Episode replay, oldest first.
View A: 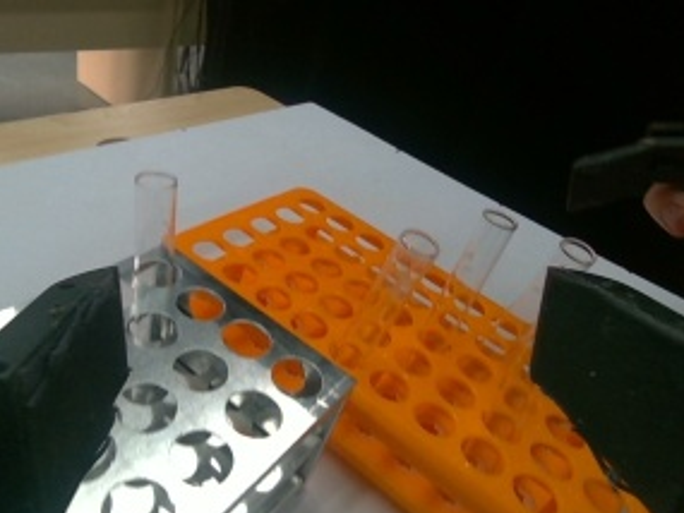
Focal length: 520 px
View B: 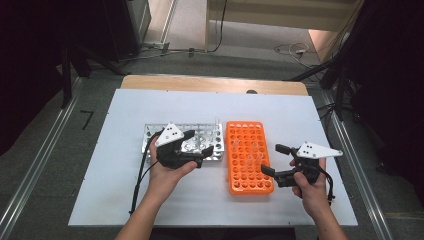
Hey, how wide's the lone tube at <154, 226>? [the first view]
1.4 cm.
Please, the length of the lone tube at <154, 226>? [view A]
4.5 cm.
